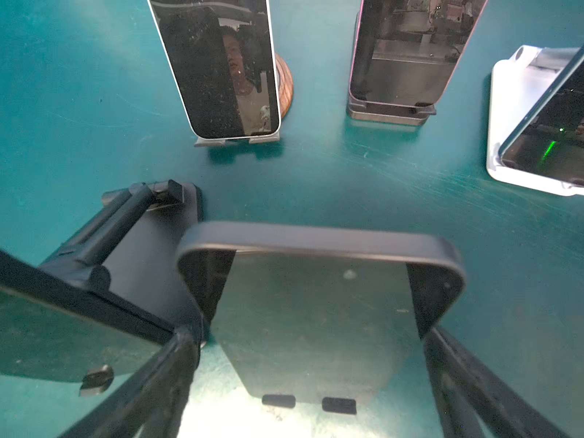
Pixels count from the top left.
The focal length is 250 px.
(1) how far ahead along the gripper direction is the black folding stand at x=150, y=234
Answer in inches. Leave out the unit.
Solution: 3.9
